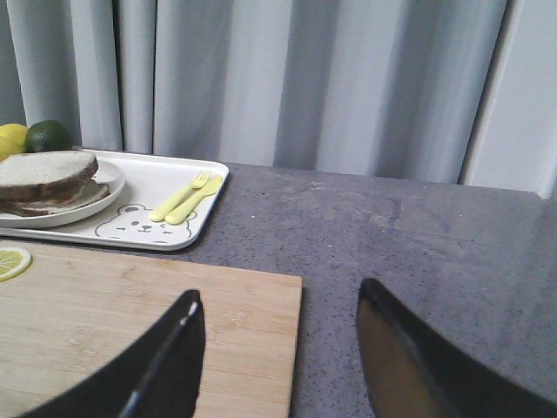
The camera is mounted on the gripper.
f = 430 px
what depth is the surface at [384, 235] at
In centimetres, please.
56.5 centimetres.
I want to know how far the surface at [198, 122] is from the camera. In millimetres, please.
780 millimetres.
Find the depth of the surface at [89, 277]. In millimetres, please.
417 millimetres.
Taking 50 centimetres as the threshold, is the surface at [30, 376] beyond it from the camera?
No.
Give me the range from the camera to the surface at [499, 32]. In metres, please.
0.651 metres.
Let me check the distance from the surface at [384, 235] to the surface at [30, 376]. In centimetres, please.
41.6 centimetres.
